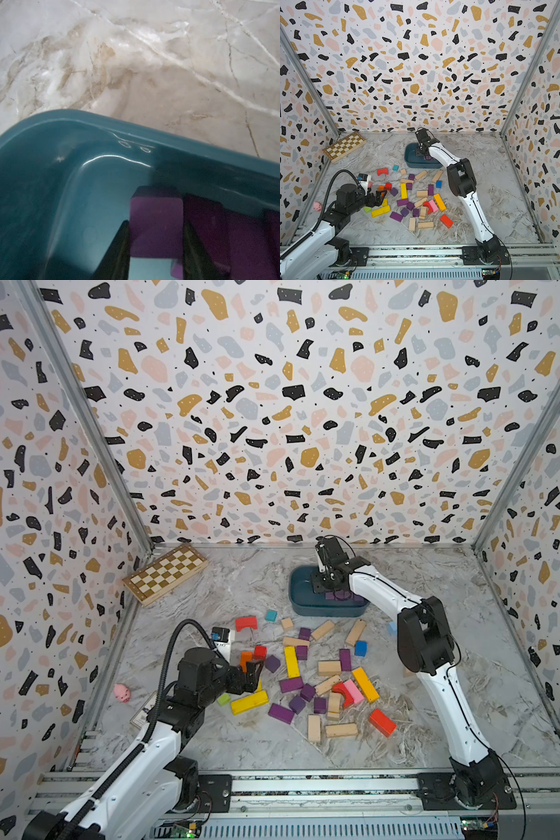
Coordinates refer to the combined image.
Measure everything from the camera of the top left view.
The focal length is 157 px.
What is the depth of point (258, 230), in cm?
11.0
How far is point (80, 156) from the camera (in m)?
0.135
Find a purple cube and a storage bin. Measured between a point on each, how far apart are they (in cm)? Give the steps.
Purple cube: pixel (156, 208), depth ≈ 9.0 cm
Storage bin: pixel (33, 145), depth ≈ 9.0 cm
Difference across the image ≈ 7.8 cm
Depth difference = 9.0 - 9.0 = 0.0 cm
Distance = sqrt(difference across the image^2 + depth difference^2) = sqrt(7.8^2 + 0.0^2) = 7.8 cm
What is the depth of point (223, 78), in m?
0.139
